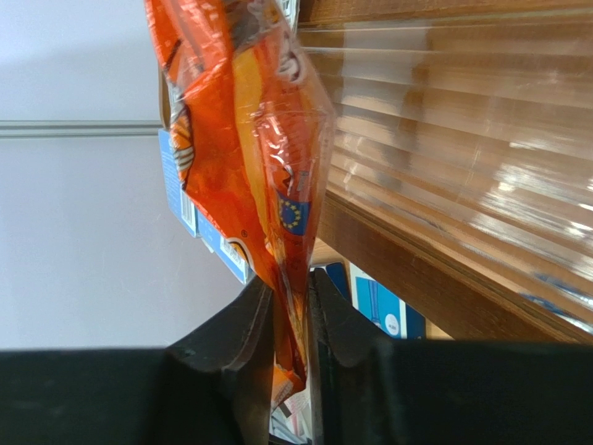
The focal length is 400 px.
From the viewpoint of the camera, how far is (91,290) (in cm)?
88.6

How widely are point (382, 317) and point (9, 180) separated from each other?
2.639 feet

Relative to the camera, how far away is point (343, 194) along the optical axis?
0.539 ft

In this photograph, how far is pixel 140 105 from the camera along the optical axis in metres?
0.897

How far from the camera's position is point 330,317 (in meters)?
0.089

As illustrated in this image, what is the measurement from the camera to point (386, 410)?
0.033m

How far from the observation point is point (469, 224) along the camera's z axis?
0.117 m

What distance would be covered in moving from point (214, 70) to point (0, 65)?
0.776 meters

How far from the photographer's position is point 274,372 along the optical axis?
0.379ft

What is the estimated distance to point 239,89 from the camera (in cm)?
10.7

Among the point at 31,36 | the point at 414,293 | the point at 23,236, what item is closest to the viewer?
the point at 414,293

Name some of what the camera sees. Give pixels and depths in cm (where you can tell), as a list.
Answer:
- orange bag (247,121): 10.7 cm
- pale wall (22,240): 82.9 cm
- shelf (513,139)

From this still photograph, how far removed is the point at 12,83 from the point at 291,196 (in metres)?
0.844

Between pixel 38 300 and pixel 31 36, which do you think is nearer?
pixel 31 36

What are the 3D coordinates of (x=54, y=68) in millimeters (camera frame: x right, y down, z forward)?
(-438, -279, 709)

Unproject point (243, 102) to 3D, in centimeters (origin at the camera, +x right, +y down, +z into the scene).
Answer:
(-1.4, -3.2, 10.7)

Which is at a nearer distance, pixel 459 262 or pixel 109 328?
pixel 459 262

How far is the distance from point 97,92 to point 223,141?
0.843 meters
